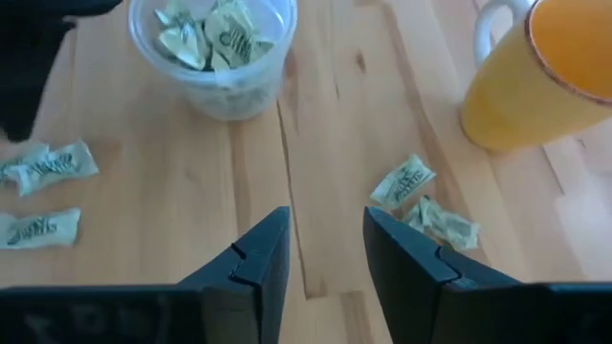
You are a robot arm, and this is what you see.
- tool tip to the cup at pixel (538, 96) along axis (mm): 99
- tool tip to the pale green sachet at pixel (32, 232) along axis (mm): 95
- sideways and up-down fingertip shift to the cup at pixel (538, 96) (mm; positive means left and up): (-134, +31)
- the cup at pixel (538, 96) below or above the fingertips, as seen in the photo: above
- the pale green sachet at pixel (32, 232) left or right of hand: left
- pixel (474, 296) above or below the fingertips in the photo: below
